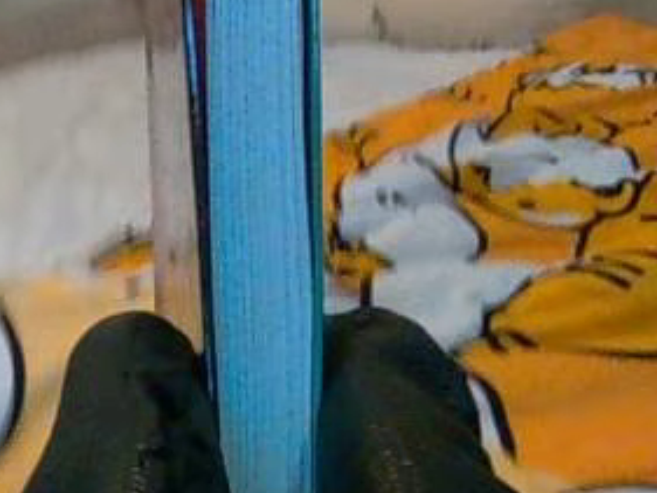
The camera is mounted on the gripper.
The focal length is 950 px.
- Pixel (602, 45) or pixel (146, 428): which one is nearer the camera?
= pixel (146, 428)
- Pixel (291, 251) or pixel (424, 227): which one is nearer the camera?
= pixel (291, 251)
- Pixel (534, 307) or pixel (256, 251): which one is nearer the camera?
= pixel (256, 251)
- Depth reading at pixel (365, 181)? Answer in inches. No need to be exact. Just the number.
= 28
- How far is pixel (602, 45) to pixel (424, 227)? Answer in inches. No need to be exact. Just the number.
= 24
